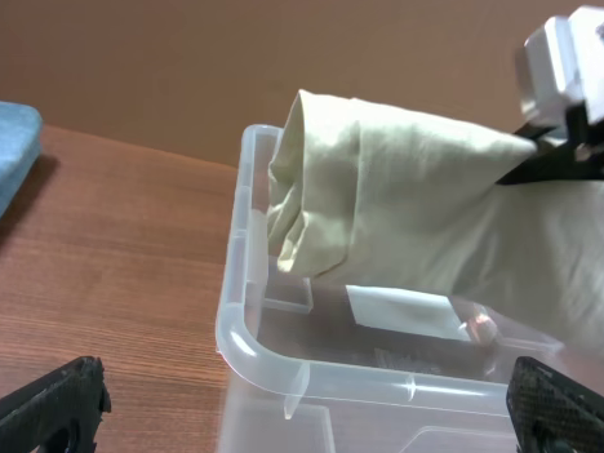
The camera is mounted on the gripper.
Is the container at (355,387) on the left or right of the gripper as seen in the photo?

Right.

How far is the white cloth at (395,217) from me, looking through this camera in cm?

About 26.9 cm.

The white cloth at (395,217) sits on which side of the fingers, left or right?

Right.

To center the gripper's aim on the container at (355,387), which vertical direction in the camera picture?

Down.

How far must the end effector move forward until its tips are level with the container at (355,387) in cm?

About 4.4 cm.

